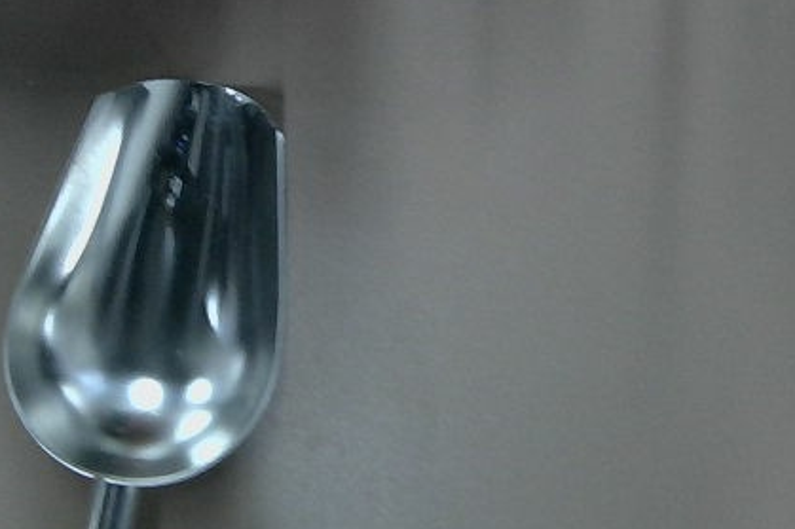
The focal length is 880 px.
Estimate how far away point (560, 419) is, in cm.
35.1
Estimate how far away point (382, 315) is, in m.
0.347
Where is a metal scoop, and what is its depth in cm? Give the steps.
Pixel: (143, 332)
Opposite edges: (5, 362), (276, 374)
Size in the image = √((276 - 5)² + (374 - 362)²) = 271 px
Actual size ≈ 9.7 cm
Depth = focal length × actual size / size in the image = 880 × 9.7 / 271 = 31.5 cm
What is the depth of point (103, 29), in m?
0.337
